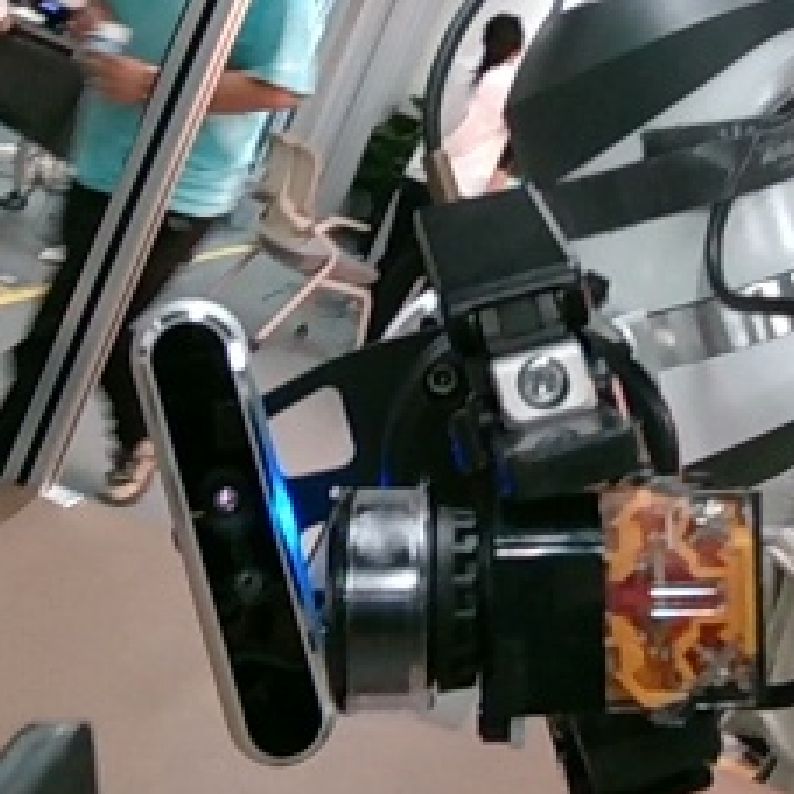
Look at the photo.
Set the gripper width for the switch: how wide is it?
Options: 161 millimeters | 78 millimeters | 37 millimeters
37 millimeters
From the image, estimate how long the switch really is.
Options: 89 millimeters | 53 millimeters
53 millimeters
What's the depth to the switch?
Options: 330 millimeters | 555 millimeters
330 millimeters
